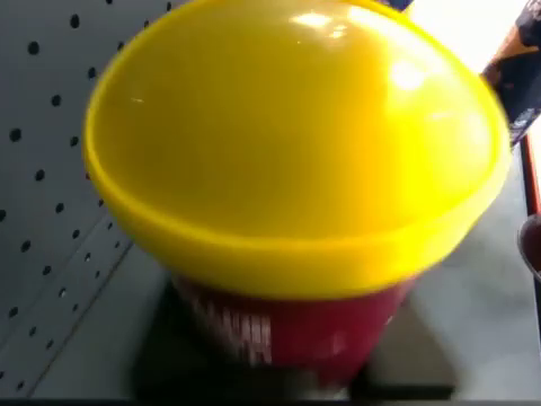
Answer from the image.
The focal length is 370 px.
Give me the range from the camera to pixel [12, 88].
5.4 in.
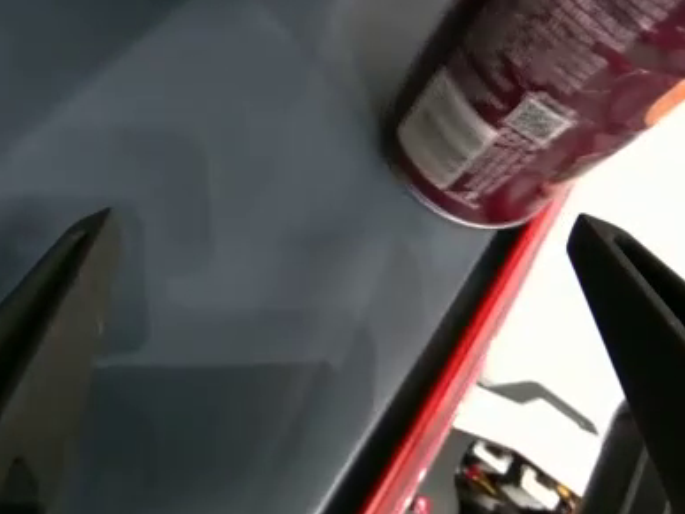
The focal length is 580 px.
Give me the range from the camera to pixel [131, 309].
6.0 in.
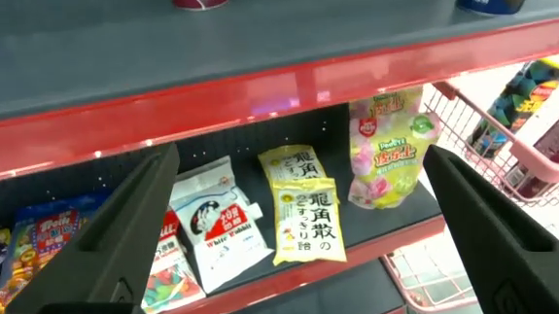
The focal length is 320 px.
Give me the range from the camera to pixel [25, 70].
10.6 in.
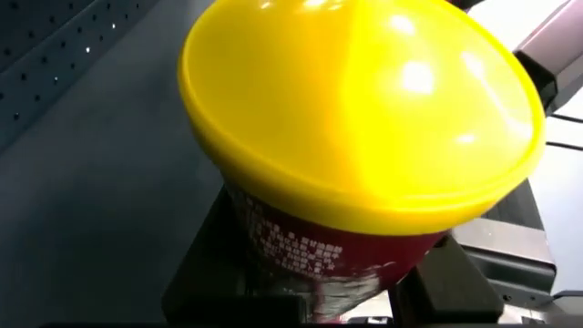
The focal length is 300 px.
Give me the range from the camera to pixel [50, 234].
8.5 in.
